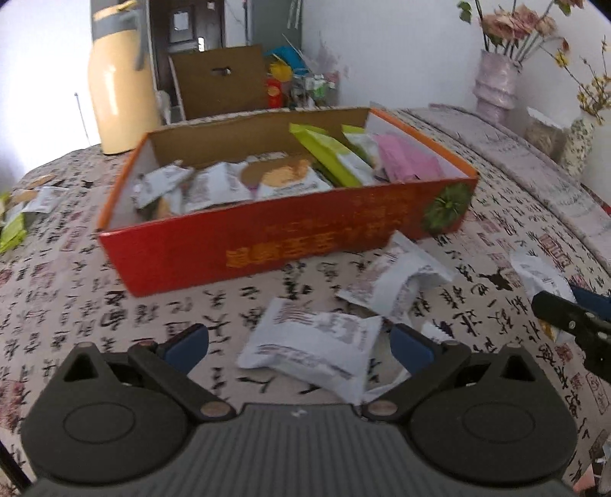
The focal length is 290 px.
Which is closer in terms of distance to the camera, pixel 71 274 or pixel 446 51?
pixel 71 274

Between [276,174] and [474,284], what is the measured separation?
0.21 m

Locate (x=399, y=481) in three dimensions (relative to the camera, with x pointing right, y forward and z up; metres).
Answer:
(0.017, 0.036, -0.040)

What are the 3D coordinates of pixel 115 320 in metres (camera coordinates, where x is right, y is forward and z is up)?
(-0.146, 0.187, -0.051)

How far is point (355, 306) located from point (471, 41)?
106.2cm

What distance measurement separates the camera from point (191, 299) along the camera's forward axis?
0.680 feet

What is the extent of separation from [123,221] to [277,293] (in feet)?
0.46

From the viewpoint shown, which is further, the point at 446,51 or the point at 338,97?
the point at 338,97

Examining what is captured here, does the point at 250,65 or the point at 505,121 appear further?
the point at 250,65

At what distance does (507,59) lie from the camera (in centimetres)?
44.2

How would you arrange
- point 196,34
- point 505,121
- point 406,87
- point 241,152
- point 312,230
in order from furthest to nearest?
point 196,34 → point 406,87 → point 505,121 → point 241,152 → point 312,230

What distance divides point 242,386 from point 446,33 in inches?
49.44

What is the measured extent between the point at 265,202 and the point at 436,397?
0.15 meters

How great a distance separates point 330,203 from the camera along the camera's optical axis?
0.20 metres

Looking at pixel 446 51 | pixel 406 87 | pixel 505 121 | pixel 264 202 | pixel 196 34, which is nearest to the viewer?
pixel 264 202

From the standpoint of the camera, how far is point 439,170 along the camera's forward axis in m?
0.27

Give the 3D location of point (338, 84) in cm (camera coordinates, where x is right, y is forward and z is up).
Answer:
(27.7, 180.9, 124.9)

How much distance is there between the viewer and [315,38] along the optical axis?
6.581 ft

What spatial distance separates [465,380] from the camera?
0.259 ft

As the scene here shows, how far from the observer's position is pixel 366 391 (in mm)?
151

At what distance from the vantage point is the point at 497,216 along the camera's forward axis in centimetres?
30.2

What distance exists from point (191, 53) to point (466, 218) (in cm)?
113.8

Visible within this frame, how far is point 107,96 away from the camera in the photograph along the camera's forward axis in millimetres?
378
